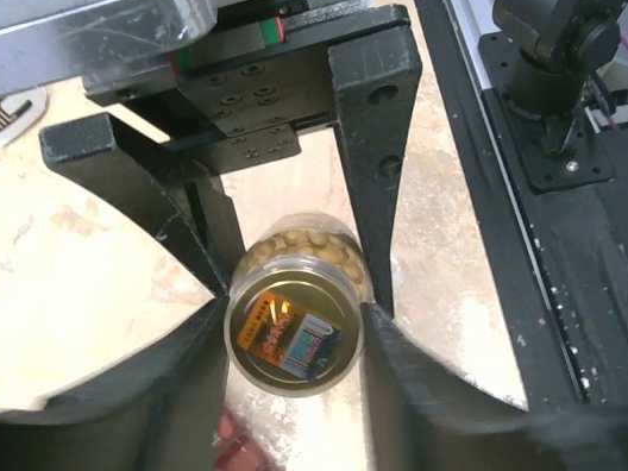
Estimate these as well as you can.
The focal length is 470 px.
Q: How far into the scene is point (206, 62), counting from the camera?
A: Estimated at 4.6 inches.
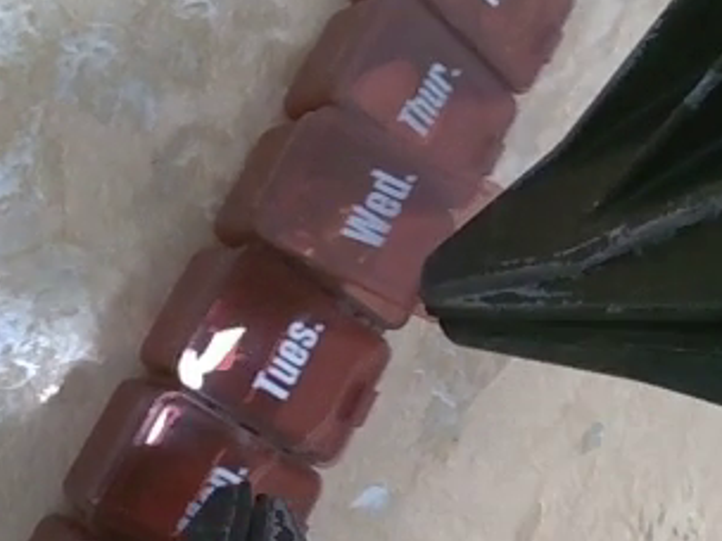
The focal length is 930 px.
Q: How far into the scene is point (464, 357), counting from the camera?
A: Estimated at 8.5 inches.
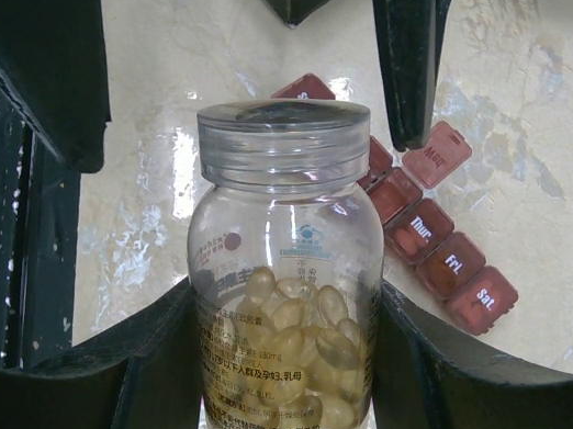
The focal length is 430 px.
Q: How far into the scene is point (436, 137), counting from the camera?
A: Estimated at 10.3 inches.
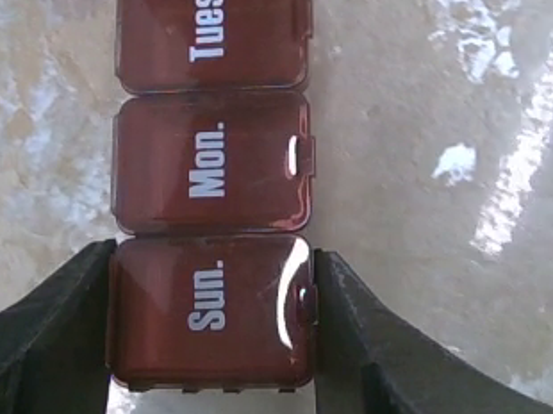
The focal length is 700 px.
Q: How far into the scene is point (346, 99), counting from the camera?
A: Estimated at 6.7 inches.
